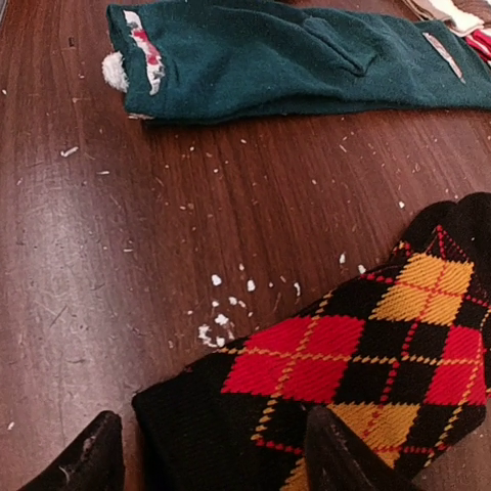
Side of the argyle sock at (387, 350) with respect to the end effector: left or right?
Right.
The argyle sock at (387, 350) — depth?
0.108 metres.
